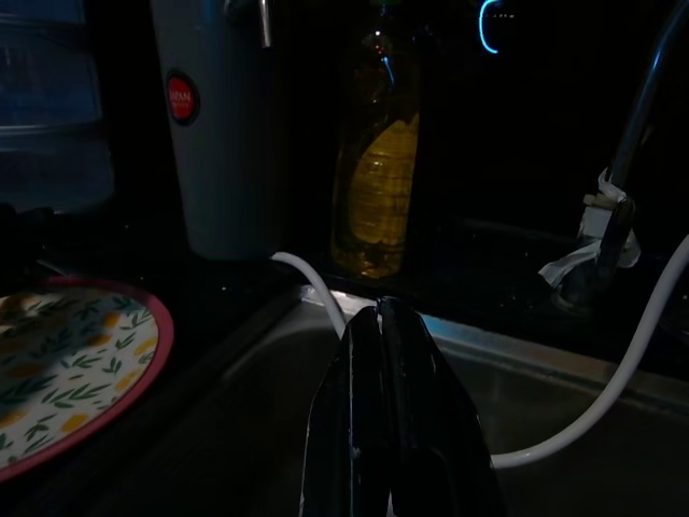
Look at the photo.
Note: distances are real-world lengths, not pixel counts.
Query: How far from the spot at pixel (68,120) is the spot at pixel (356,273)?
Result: 354 millimetres
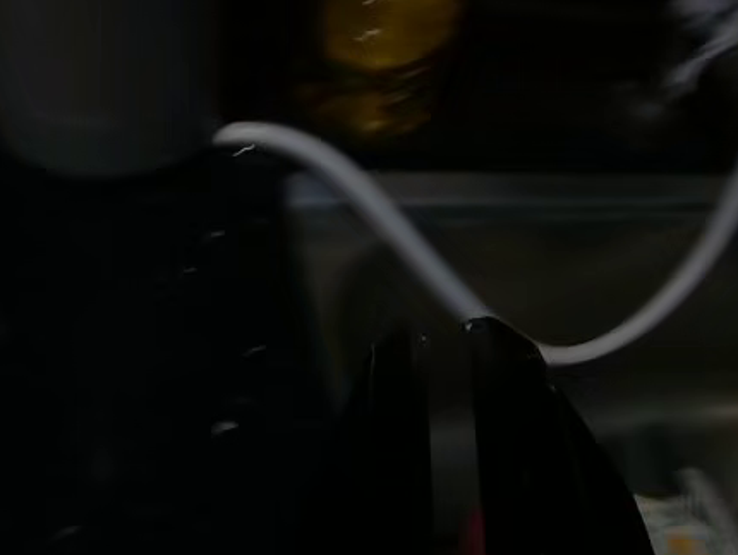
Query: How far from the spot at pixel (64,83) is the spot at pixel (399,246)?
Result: 173 millimetres
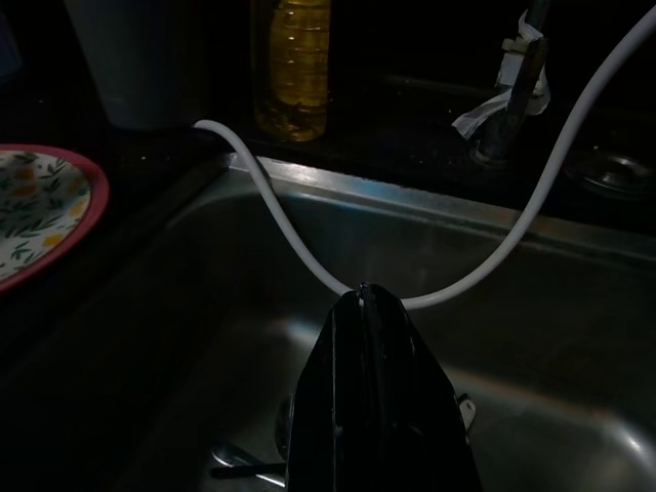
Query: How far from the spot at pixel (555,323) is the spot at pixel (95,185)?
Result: 387 millimetres
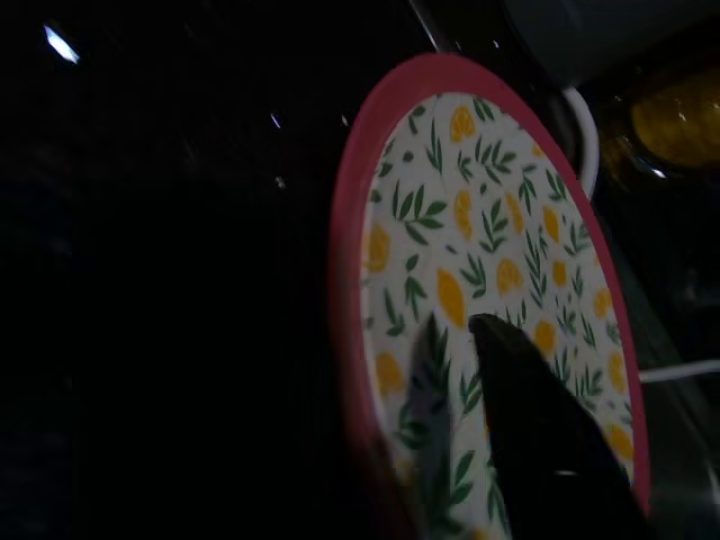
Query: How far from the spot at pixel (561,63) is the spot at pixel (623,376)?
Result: 180 millimetres
